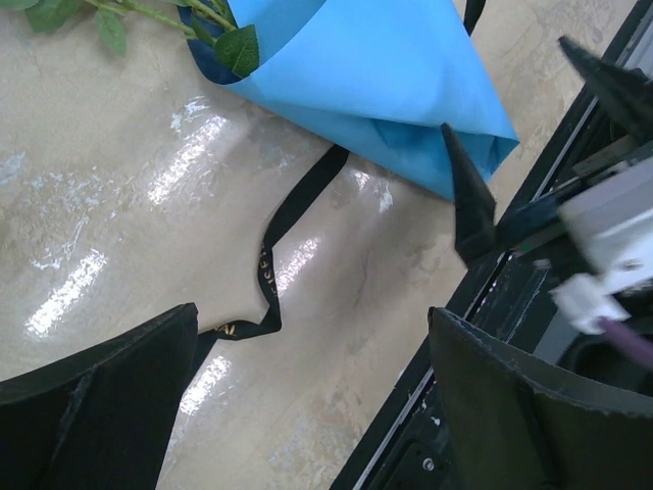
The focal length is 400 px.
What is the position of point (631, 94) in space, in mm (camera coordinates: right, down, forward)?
(165, -85, 218)

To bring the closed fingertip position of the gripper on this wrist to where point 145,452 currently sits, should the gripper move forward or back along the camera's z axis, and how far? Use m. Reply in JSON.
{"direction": "back", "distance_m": 0.042}

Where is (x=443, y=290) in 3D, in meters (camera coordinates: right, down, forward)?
(0.131, 0.050, 0.472)

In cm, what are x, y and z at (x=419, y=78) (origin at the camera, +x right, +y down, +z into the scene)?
(7.1, -14.0, 32.6)

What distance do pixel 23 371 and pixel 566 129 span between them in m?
0.667

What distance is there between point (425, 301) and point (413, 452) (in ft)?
0.573

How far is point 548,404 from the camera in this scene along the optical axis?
2.68 inches

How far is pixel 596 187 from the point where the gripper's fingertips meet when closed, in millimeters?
131

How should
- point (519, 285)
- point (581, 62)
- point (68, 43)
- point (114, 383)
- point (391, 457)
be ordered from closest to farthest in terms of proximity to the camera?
point (114, 383), point (581, 62), point (68, 43), point (391, 457), point (519, 285)

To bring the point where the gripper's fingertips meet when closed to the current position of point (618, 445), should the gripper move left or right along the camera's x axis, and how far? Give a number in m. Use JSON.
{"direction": "right", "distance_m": 0.046}

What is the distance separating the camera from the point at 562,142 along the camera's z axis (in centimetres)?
53.9

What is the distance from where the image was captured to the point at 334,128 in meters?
0.349

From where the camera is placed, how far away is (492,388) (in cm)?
9.1

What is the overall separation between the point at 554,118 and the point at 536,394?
0.566 meters

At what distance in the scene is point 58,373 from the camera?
0.274 feet

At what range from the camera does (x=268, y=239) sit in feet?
1.263

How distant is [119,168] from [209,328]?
0.528 feet

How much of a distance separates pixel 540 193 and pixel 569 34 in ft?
0.736

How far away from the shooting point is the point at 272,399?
39.7 centimetres

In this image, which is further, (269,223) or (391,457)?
(391,457)

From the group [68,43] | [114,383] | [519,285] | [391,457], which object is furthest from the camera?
[519,285]

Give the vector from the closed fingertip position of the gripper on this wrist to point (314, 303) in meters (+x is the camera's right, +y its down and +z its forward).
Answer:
(-0.011, 0.033, 0.262)

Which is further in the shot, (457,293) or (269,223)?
(457,293)

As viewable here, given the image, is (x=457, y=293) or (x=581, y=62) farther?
(x=457, y=293)

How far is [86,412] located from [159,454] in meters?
0.045

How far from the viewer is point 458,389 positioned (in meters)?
0.114

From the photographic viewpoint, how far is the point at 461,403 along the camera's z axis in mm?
111
